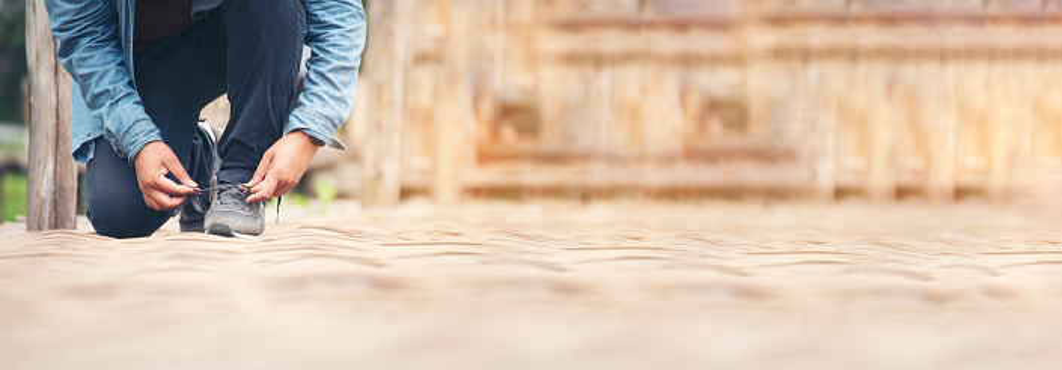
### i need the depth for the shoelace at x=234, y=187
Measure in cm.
About 206.2 cm.

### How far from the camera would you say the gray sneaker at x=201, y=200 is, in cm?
About 234.9 cm.

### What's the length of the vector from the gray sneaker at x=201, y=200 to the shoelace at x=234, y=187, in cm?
About 31.9 cm.

